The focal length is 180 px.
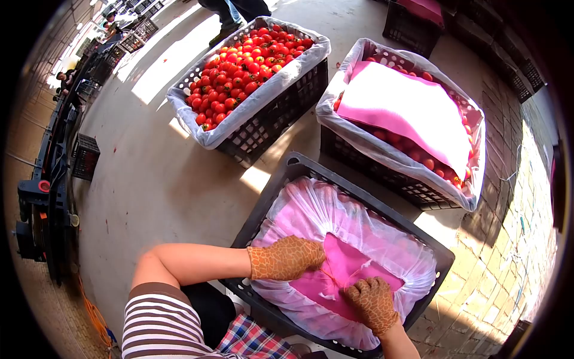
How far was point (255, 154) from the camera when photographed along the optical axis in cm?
66.9

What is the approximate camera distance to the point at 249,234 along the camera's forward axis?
392mm

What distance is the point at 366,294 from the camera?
244 mm

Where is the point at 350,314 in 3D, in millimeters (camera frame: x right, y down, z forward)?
(131, 255, 286)

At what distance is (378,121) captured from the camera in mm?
334

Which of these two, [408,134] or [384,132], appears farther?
[384,132]

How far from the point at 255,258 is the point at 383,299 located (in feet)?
0.74

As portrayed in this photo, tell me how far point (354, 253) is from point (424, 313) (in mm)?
630

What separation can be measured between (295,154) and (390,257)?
28.3 cm

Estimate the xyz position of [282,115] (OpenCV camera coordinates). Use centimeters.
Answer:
(-0.9, -24.9, 61.2)

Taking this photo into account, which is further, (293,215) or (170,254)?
(293,215)

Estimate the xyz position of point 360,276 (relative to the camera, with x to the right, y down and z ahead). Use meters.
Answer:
(0.150, 0.180, 0.314)

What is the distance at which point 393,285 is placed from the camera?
0.28 metres

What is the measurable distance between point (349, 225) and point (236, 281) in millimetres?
285

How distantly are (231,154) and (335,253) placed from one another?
1.322 feet

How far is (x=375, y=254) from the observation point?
303 mm

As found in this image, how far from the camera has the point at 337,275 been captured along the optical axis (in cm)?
31.7

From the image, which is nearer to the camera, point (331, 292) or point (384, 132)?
point (331, 292)

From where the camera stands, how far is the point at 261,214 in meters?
0.38

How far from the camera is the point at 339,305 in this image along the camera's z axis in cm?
29.5

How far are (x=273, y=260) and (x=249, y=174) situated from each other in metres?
0.46
